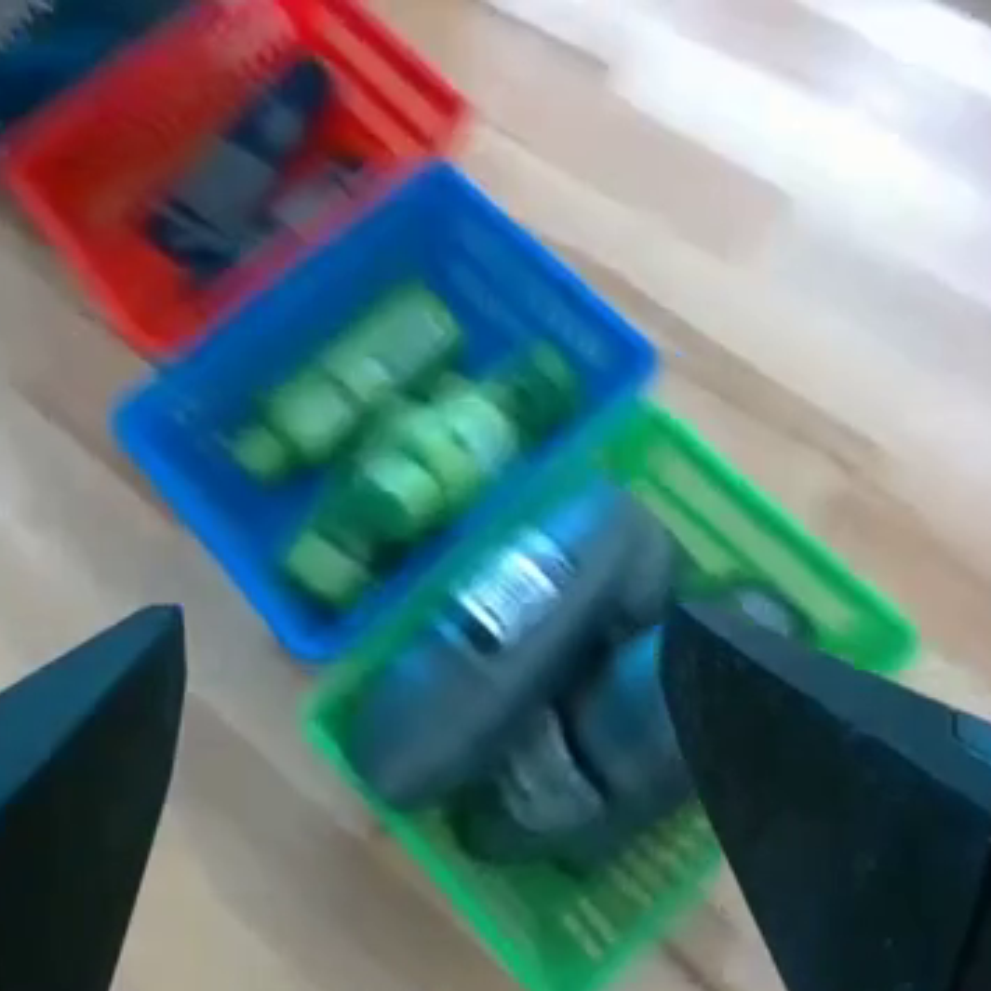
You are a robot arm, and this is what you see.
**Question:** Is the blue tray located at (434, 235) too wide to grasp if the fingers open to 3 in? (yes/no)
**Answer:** yes

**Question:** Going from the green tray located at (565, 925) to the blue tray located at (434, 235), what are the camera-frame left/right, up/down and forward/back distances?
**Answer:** left 1.5 in, then up 9.3 in, then forward 2.4 in

